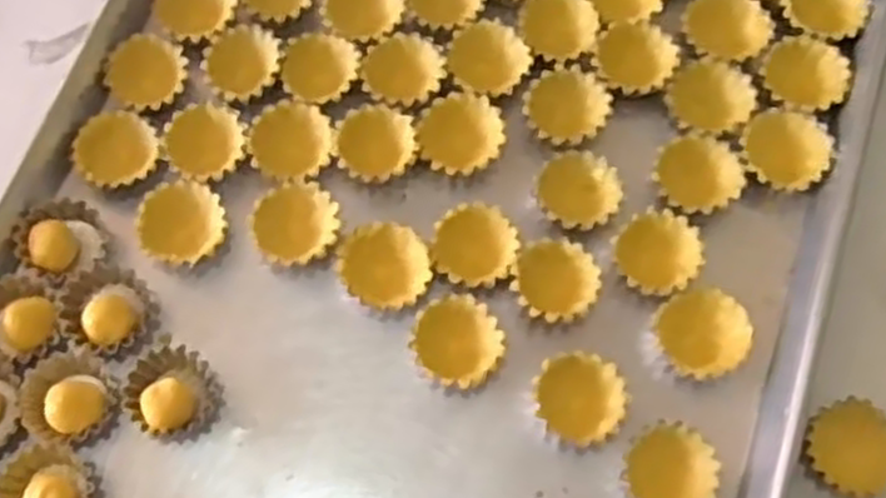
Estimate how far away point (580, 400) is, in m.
0.45
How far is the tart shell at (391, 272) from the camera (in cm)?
47.9
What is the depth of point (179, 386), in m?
0.45
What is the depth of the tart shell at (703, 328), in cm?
46.3
